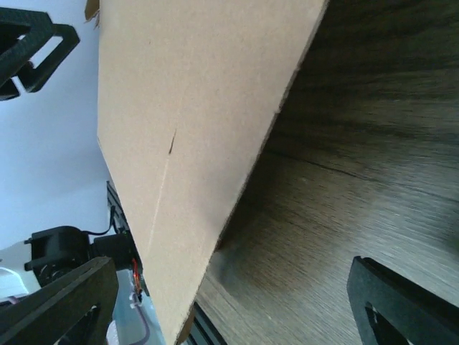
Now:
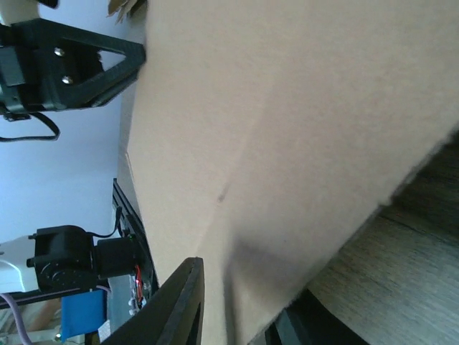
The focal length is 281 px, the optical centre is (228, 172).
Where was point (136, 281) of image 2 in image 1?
[134, 275]
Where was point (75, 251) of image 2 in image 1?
[72, 249]
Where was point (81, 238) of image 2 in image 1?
[76, 237]
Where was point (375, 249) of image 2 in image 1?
[321, 197]
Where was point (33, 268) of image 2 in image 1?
[31, 271]
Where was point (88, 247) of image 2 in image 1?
[85, 246]
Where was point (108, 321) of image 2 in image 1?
[114, 323]
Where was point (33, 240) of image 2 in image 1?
[29, 244]
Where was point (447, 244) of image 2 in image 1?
[371, 180]
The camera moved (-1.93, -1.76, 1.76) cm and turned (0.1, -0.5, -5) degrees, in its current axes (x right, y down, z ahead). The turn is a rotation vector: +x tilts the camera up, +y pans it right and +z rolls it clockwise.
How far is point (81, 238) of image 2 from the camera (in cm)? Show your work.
Match in image 1: (76, 237)
Lens distortion: small
With the camera's turn undone = (76, 237) rotated by (-0.1, 0.5, 5) degrees = (74, 224)
Parallax in y = 224 − 238 = -14 px
Pixels from centre = 224 − 172 = 52 px
Depth = (focal length × move down − pixels from centre × move ahead) / parallax = (281 × (-1.76) − 52 × 1.76) / (-14) = (-494.56 − 91.52) / (-14) = -586.08 / (-14) = 41.9 cm
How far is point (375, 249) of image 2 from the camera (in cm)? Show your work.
Match in image 1: (321, 197)
Lens distortion: small
With the camera's turn undone = (321, 197) rotated by (-0.1, 0.5, 5) degrees = (321, 206)
Parallax in x = 321 − 375 = -54 px
Pixels from centre = 321 − 228 = 93 px
Depth = (focal length × move right − pixels from centre × move ahead) / parallax = (281 × (-1.93) − 93 × 1.76) / (-54) = (-542.33 − 163.68) / (-54) = -706.01 / (-54) = 13.1 cm
